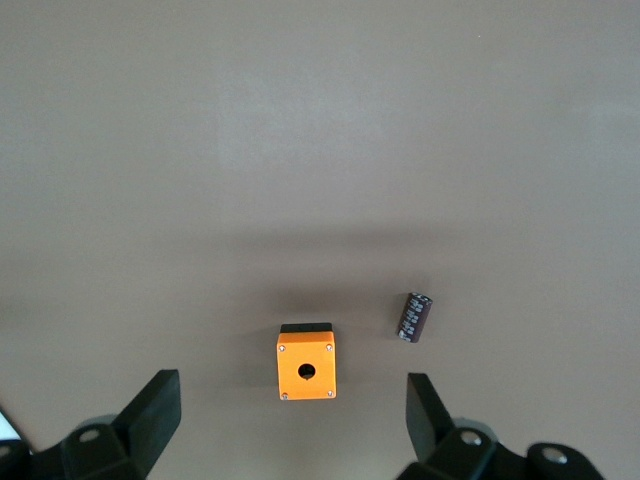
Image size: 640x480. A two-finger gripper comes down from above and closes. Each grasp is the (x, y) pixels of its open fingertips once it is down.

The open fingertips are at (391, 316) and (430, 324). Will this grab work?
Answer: Yes

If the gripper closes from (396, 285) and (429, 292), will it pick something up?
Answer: No

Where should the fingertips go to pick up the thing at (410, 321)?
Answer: [[396, 311], [429, 319]]

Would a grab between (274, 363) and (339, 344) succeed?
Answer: Yes

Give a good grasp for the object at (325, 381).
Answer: [[273, 360], [340, 358]]

